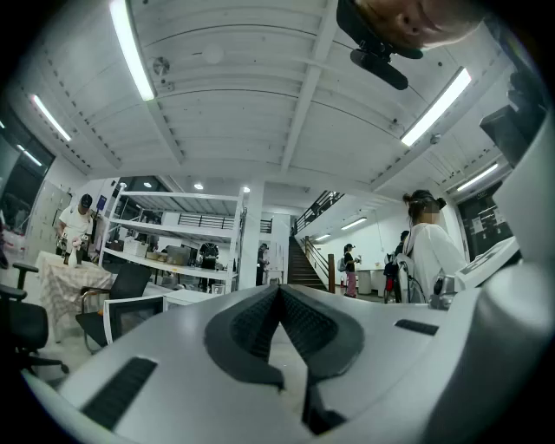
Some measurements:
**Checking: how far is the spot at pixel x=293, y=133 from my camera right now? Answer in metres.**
1.480 m

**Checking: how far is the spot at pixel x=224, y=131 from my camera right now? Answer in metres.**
1.580 m

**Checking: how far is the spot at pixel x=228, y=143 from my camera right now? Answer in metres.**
1.787 m

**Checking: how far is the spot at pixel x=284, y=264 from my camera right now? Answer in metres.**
3.611 m

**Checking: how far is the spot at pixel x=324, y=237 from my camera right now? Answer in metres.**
5.430 m

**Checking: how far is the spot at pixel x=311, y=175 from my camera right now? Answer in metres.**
2.299 m

